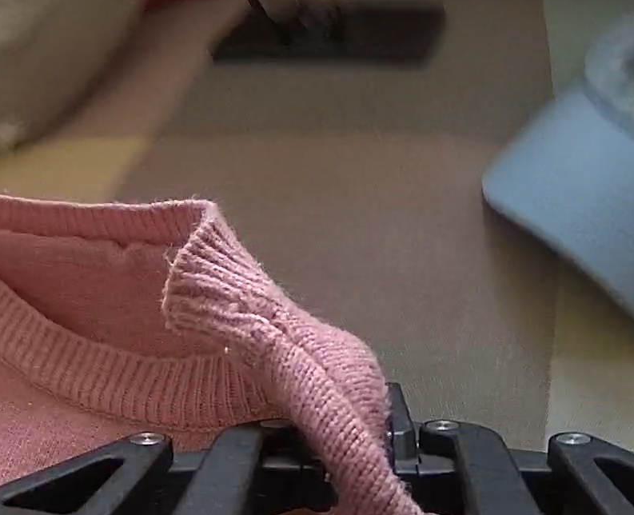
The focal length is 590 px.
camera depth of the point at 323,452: 9.5 cm.
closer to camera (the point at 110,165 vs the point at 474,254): The point at 474,254.
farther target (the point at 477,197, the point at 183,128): The point at 183,128.
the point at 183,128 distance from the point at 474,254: 19.7 cm.
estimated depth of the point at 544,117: 28.6 cm.
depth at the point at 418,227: 27.2 cm.
